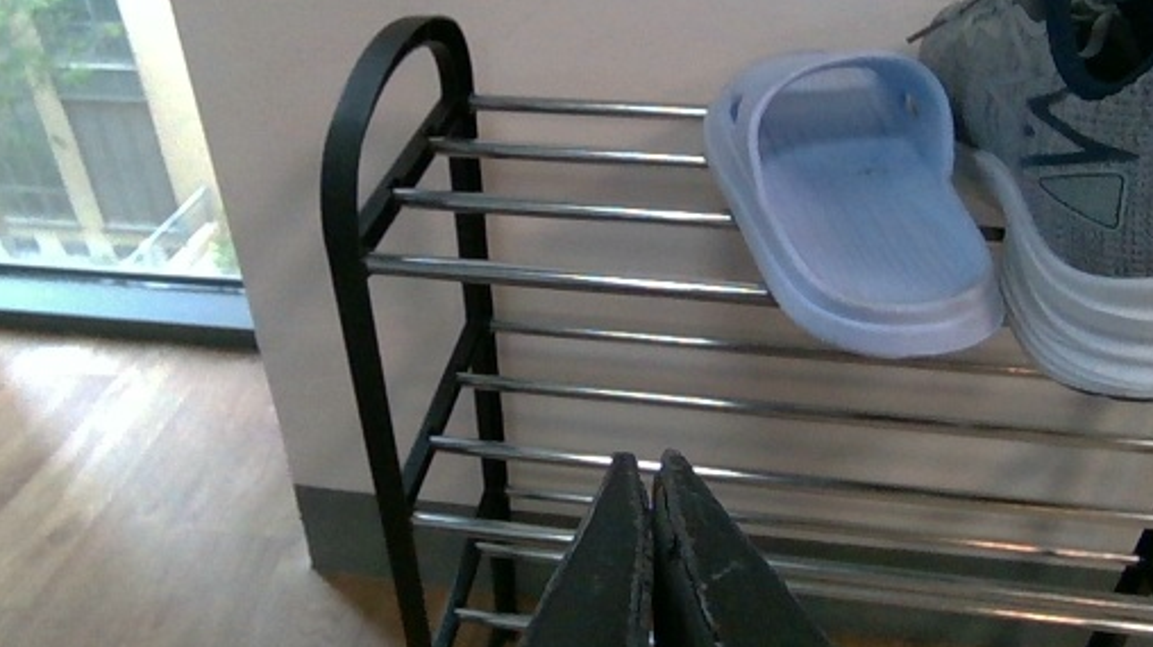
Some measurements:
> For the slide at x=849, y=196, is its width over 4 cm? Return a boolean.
True
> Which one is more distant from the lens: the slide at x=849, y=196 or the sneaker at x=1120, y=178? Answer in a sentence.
In this photo, of the slide at x=849, y=196 and the sneaker at x=1120, y=178, the more distant one is the slide.
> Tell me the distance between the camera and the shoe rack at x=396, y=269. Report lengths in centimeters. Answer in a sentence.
In this image, the depth of the shoe rack at x=396, y=269 is roughly 38.2 cm.
